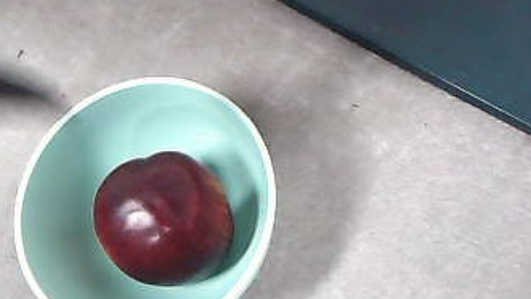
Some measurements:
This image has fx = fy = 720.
Considering the gripper fingers open to 45 millimetres, is the glossy maroon plum narrow enough to fit between them? Reply YES or NO.
Answer:
NO.
Measured from the teal bowl at (135,118), is the glossy maroon plum up or down in the camera frame?
Answer:
Down.
Is it left or right that the glossy maroon plum needs to move in order to be horizontally centred in the image?
Answer:
Right.
